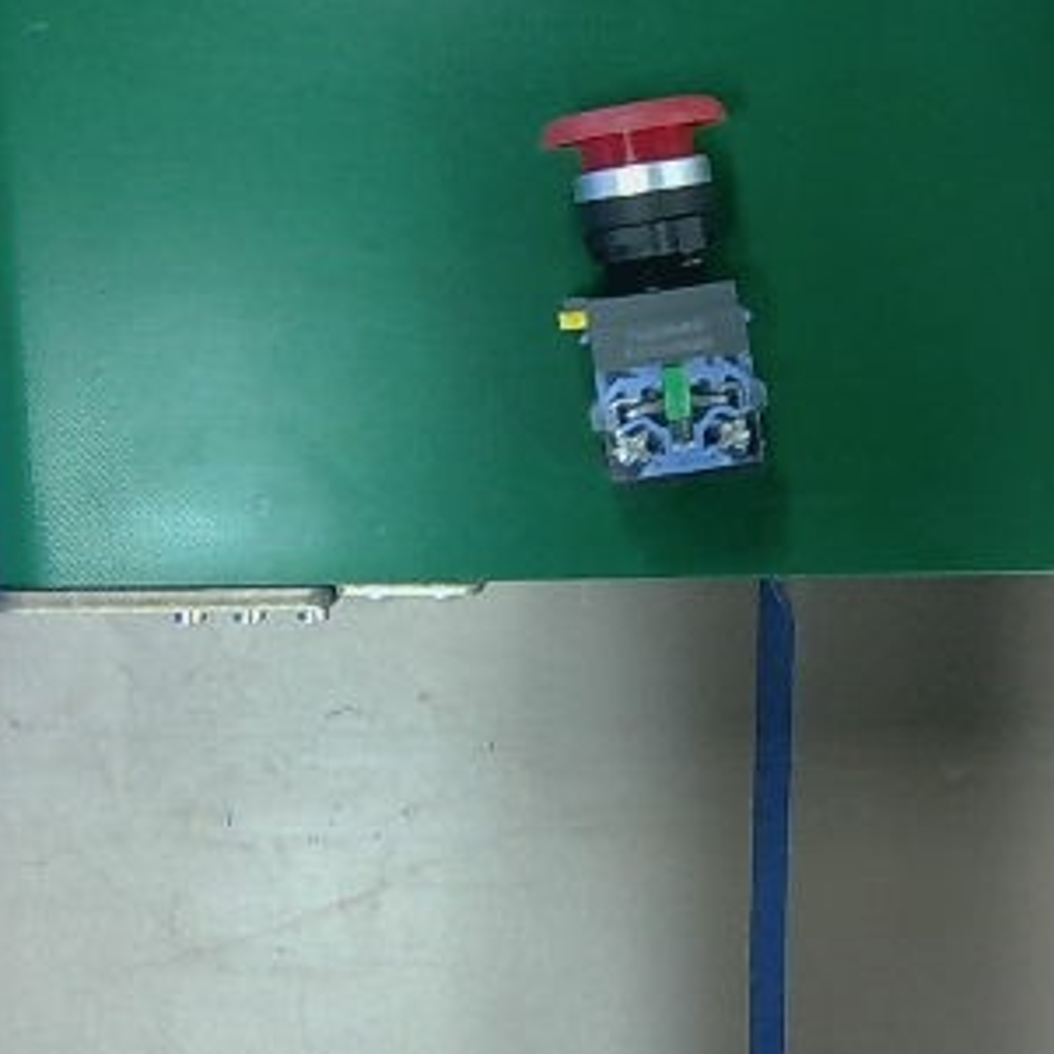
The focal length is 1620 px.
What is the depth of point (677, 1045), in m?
0.462
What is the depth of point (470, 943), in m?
0.457
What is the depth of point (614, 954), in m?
0.458
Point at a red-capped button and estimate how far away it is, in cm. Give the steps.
Position in the image: (649, 127)
Edge pixels: (544, 146), (717, 121)
Apparent span = sqrt((717 - 544)^2 + (146 - 121)^2) = 175 px
Physical span: about 3.8 cm
Depth = focal length * physical span / apparent span = 1620 * 3.8 / 175 = 35.2 cm
